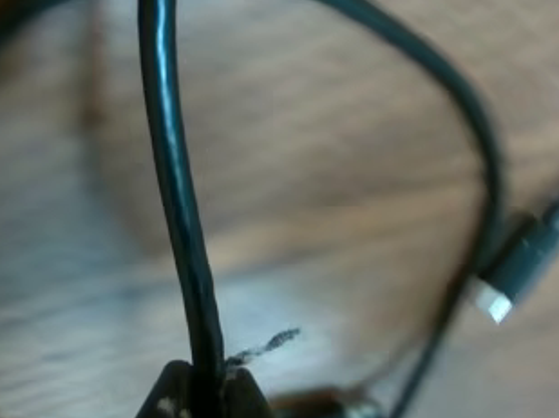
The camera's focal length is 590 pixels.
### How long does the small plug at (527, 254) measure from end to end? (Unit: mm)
32 millimeters

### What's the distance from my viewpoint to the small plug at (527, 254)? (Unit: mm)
166 millimeters

